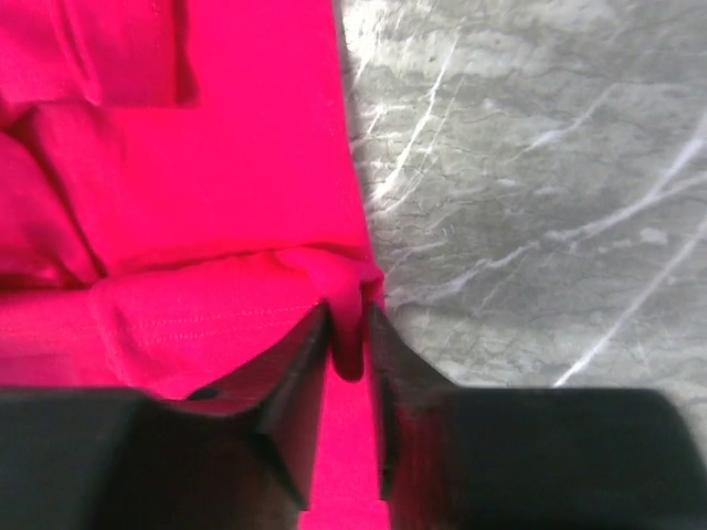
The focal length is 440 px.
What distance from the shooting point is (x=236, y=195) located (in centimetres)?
15.3

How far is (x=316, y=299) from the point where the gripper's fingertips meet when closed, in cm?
1.3

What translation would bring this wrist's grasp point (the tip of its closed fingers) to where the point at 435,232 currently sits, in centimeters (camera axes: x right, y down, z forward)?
(3.1, -2.9, 0.4)

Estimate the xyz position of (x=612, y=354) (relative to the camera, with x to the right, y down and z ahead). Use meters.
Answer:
(0.095, 0.035, 0.163)

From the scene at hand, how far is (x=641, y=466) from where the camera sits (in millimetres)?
30

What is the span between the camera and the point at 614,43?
0.12 m

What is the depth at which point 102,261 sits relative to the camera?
171 mm

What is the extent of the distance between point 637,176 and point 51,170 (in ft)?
0.66

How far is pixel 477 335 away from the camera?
168 millimetres

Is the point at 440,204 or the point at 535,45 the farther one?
the point at 440,204

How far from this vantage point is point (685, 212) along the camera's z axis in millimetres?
138

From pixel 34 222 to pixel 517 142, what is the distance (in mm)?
179

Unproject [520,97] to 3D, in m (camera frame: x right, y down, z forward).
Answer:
(0.048, -0.050, 0.131)

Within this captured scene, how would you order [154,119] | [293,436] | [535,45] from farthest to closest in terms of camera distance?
[154,119] → [535,45] → [293,436]

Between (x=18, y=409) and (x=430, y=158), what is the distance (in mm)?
129

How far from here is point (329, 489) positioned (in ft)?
0.64

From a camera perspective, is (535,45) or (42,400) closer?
(42,400)

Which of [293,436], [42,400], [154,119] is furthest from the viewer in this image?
[154,119]

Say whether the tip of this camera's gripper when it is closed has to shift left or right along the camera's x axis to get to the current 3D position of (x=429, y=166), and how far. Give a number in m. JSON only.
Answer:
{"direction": "right", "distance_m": 0.027}

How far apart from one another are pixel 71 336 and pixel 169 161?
9.3 cm

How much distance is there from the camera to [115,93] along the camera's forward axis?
0.13 m

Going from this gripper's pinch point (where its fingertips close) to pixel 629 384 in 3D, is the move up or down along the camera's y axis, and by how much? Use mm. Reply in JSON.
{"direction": "down", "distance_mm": 29}

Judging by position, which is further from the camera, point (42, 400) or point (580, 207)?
point (580, 207)

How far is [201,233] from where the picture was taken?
0.16 metres

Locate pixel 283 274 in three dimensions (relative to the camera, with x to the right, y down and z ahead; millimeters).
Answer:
(-28, 4, 155)

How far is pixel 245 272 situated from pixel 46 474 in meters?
0.13

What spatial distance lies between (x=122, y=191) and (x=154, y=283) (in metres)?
0.04
